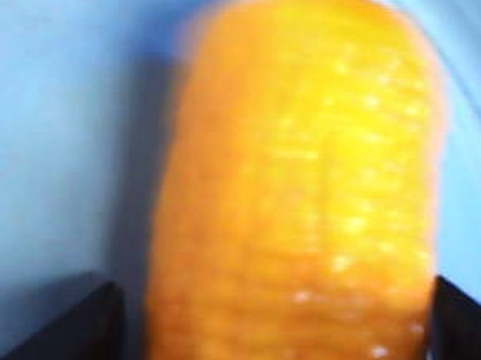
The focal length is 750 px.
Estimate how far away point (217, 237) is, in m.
0.107
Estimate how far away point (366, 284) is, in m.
0.106
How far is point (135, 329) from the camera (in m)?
0.129
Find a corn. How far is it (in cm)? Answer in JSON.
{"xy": [292, 259], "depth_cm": 10.4}
